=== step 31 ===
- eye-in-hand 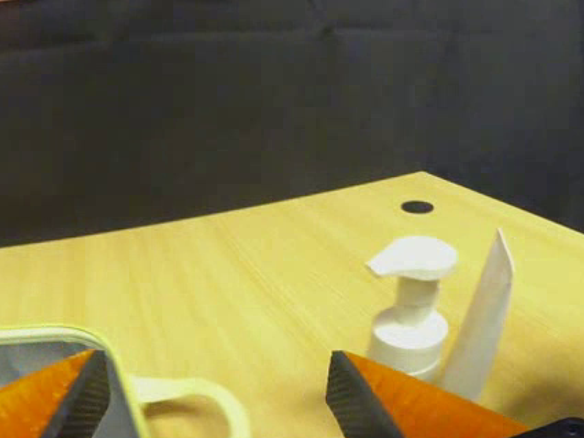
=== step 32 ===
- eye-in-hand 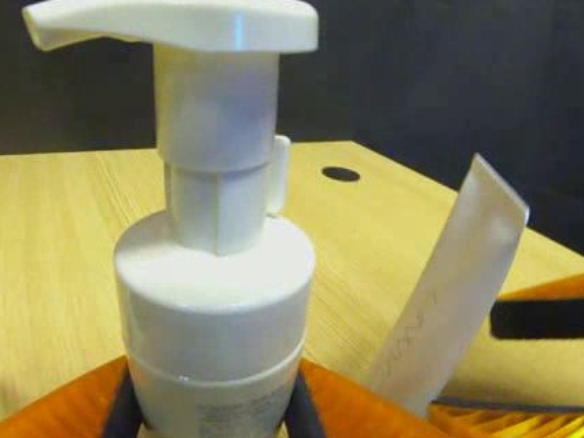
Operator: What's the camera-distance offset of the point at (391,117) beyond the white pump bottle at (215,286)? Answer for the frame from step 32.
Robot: 26.0 inches
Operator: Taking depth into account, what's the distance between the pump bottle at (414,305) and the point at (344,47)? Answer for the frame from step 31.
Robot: 20.8 inches
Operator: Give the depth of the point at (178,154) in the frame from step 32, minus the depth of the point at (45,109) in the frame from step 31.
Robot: -15.8 inches
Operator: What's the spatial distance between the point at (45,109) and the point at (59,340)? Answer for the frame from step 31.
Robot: 14.0 inches
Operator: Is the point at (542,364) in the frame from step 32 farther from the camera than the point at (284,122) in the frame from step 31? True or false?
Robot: false
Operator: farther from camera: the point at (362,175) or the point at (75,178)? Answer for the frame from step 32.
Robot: the point at (362,175)
